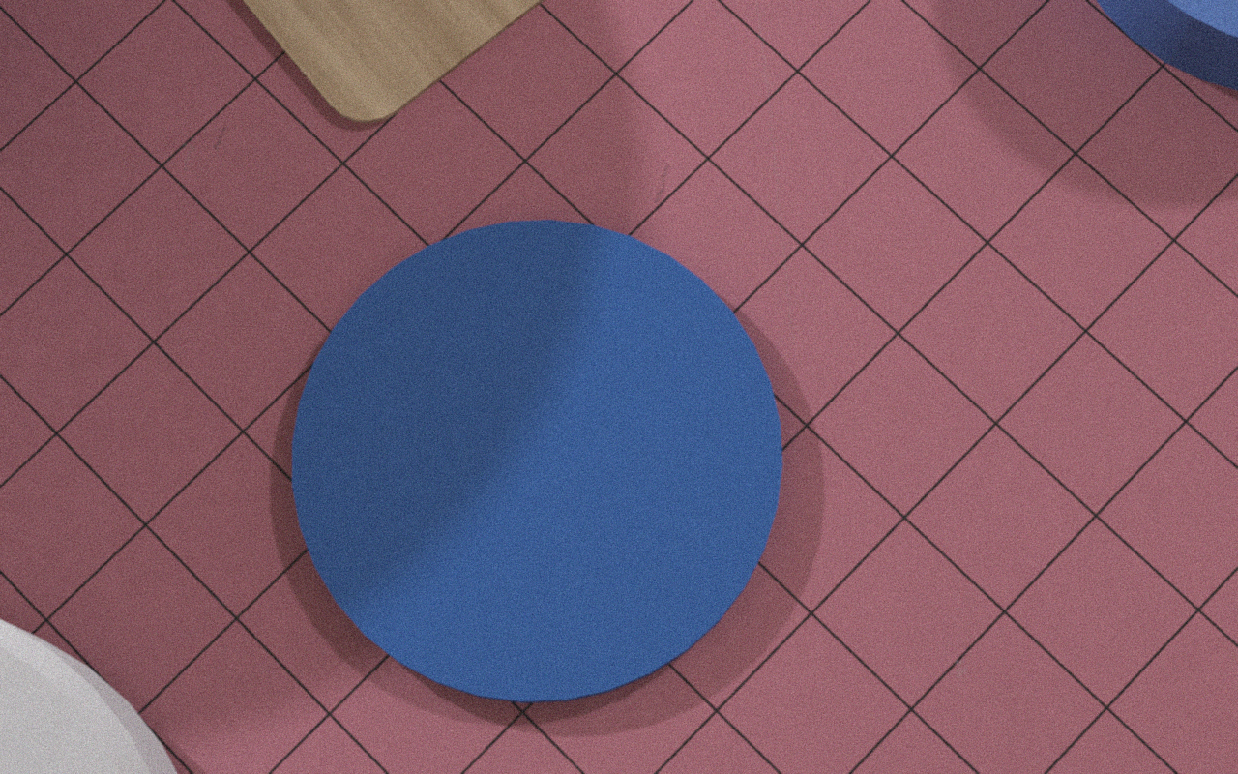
Estimate the camera's range to the coaster at pixel (537, 461).
(A) 443 mm
(B) 215 mm
-> (A) 443 mm
Tell me the distance from the viewpoint to the point at (359, 93).
(A) 103 mm
(B) 464 mm
(C) 48 mm
(D) 218 mm
-> (B) 464 mm
depth from camera for the point at (846, 65)
(A) 886 mm
(B) 465 mm
(C) 244 mm
-> (B) 465 mm
